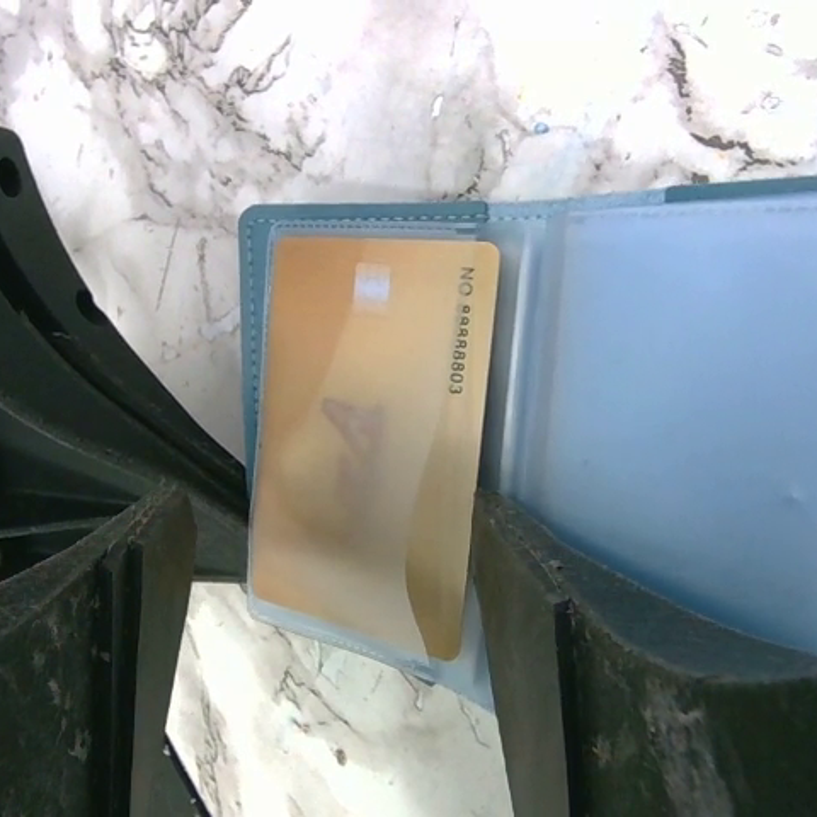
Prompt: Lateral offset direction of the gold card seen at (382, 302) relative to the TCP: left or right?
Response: right

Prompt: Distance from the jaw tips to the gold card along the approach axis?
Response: 3.1 cm

